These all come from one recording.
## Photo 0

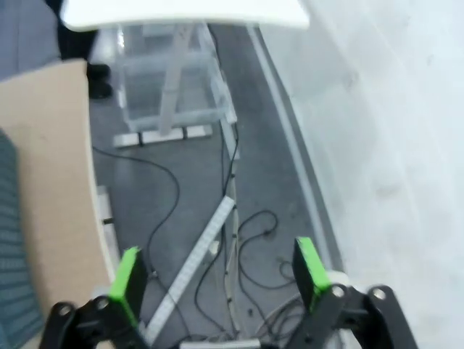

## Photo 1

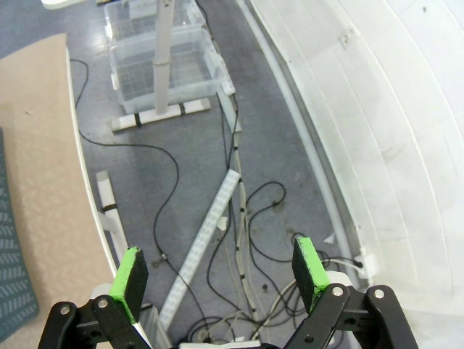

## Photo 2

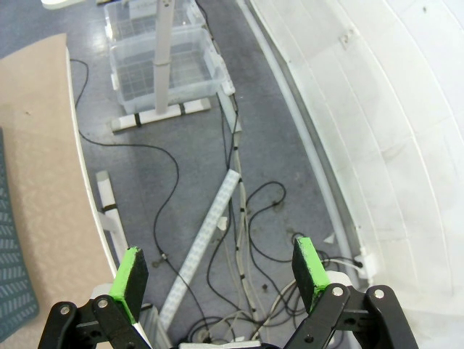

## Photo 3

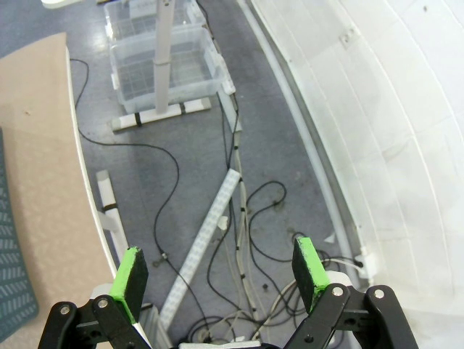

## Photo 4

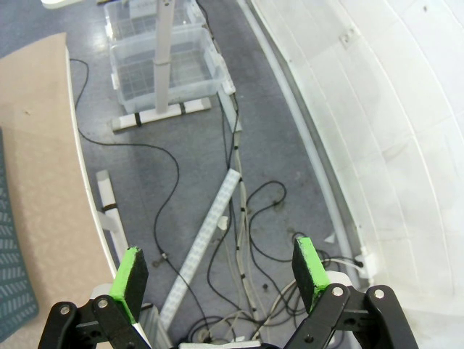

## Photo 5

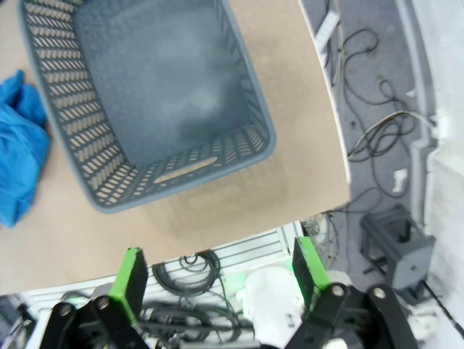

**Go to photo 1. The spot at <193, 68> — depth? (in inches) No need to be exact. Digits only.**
53

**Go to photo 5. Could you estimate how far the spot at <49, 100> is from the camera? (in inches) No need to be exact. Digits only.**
9

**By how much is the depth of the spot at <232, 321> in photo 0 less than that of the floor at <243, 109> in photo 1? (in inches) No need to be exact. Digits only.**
8

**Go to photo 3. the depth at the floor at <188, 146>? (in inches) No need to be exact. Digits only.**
48

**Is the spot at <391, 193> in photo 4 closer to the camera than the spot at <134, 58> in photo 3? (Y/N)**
Y

